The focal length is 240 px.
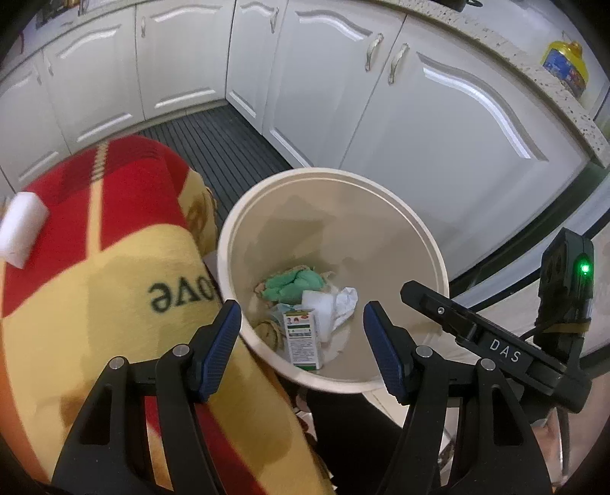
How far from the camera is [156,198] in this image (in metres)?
0.146

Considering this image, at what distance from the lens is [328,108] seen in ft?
1.918

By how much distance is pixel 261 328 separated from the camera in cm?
38.7

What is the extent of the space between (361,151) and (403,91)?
21.3cm

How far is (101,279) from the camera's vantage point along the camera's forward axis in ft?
0.345

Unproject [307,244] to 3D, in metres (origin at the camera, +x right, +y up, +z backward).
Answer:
(0.009, 0.009, -0.407)

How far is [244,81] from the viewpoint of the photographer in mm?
863

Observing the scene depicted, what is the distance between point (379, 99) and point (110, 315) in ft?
1.950

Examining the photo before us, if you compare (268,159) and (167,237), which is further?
(268,159)

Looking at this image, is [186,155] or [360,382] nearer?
[360,382]

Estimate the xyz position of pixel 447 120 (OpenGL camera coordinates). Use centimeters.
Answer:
(28.3, 25.2, -34.2)

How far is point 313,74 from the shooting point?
1.811 ft

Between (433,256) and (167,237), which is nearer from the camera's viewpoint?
(167,237)

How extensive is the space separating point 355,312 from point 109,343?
16.49 inches

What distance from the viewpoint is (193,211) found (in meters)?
0.314

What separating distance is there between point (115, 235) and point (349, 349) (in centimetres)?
38.5

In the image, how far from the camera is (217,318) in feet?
0.311
